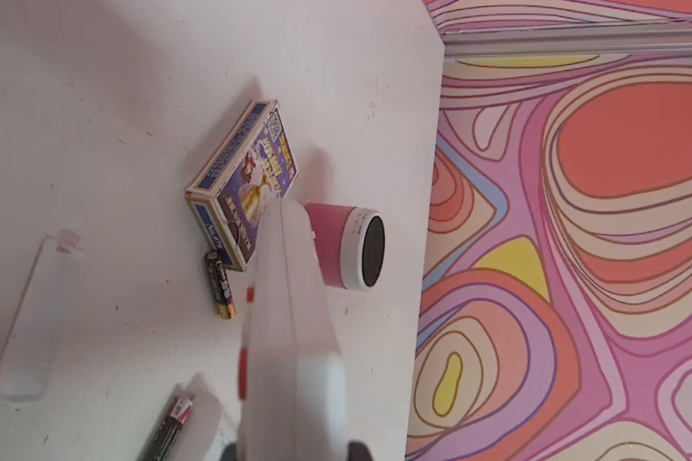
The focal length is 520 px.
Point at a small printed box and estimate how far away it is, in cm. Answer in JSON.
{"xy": [251, 166], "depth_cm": 31.8}
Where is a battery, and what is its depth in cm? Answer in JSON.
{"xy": [178, 413], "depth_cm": 28.8}
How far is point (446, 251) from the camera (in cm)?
85.7
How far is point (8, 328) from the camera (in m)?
0.20
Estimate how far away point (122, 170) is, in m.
0.25
